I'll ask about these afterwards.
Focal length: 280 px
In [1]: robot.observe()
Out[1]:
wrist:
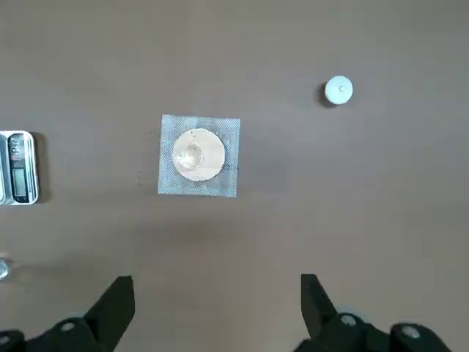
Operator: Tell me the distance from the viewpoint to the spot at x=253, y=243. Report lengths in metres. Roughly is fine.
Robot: 0.59
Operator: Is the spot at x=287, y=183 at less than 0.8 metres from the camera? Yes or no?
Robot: yes
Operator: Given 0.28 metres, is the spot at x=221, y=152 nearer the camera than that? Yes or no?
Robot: no
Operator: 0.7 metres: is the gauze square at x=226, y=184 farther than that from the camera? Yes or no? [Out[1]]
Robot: no
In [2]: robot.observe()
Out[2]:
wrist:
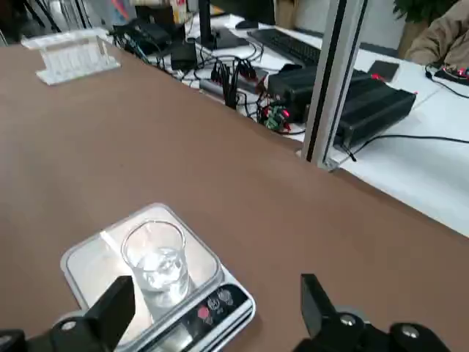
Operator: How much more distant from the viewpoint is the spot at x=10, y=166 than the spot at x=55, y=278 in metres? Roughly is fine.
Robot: 0.17
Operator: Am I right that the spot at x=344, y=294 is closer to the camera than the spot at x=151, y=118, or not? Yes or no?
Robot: yes
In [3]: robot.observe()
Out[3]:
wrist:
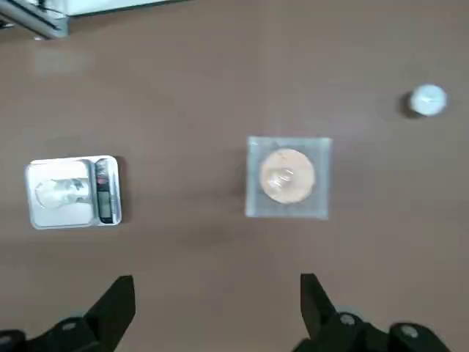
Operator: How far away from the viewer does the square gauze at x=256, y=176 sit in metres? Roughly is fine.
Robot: 0.45
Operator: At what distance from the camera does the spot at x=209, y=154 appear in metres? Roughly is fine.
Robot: 0.58
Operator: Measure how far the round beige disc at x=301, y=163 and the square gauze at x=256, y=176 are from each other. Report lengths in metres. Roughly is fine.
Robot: 0.07
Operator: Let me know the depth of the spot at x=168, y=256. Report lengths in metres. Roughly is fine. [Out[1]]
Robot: 0.60
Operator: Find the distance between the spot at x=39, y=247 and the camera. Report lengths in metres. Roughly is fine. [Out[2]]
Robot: 0.39
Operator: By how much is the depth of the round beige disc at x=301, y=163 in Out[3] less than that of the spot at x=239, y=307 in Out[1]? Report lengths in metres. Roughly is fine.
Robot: 0.17
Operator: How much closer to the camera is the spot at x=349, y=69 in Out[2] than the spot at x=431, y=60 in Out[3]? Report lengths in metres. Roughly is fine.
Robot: 0.10
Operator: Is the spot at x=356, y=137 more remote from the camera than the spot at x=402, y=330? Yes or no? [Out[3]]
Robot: yes
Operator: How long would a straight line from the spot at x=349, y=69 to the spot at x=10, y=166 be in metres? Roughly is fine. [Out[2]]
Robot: 0.61
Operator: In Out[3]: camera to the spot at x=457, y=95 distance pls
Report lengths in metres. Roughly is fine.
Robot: 0.51
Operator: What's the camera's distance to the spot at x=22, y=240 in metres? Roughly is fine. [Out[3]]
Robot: 0.66
